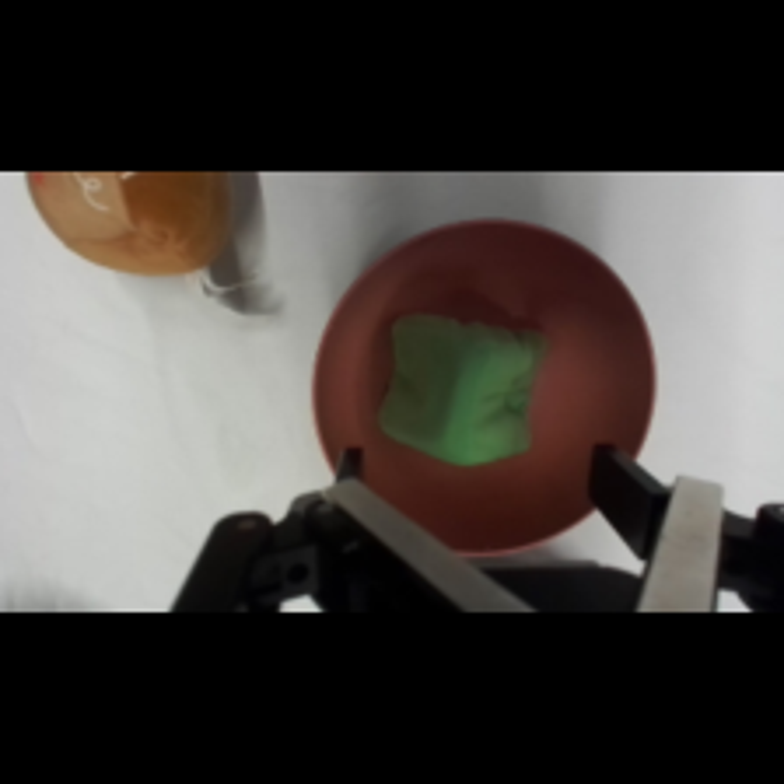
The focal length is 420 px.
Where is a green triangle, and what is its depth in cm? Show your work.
Position in the image: (460, 393)
Edges: (448, 463), (471, 325)
Size in the image = sqrt((471 - 448)^2 + (463 - 325)^2) = 140 px
Physical size ≈ 7.5 cm
Distance = focal length * physical size / size in the image = 420 * 7.5 / 140 = 22.5 cm
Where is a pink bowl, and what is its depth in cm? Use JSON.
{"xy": [603, 334], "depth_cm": 22.5}
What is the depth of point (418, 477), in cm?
25.9
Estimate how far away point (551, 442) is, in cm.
26.1
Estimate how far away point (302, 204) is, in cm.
25.0
